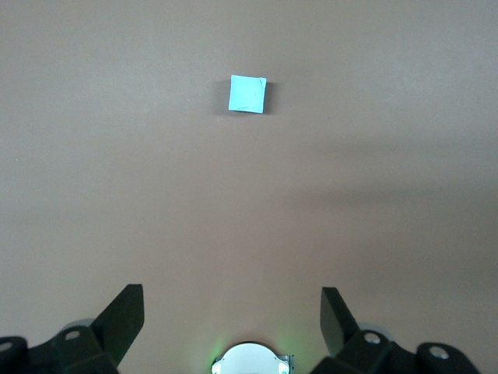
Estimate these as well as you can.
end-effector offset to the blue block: Right 0.1 inches, then up 8.1 inches, then forward 15.0 inches.
